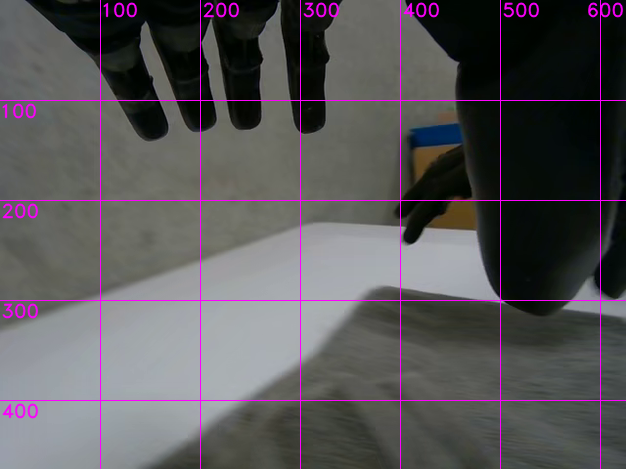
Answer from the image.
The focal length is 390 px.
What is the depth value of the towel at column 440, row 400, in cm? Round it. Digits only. 27
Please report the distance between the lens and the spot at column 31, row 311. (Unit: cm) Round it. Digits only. 56
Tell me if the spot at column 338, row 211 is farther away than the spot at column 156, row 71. yep
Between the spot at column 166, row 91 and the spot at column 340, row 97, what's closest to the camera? spot at column 166, row 91
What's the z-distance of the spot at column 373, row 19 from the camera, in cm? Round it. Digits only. 116
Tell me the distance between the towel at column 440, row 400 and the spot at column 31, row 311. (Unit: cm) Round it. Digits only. 58
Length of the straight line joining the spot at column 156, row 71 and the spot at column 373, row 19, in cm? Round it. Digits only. 76
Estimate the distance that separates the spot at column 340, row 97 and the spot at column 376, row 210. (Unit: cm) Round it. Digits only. 38
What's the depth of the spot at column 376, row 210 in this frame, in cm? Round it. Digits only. 125
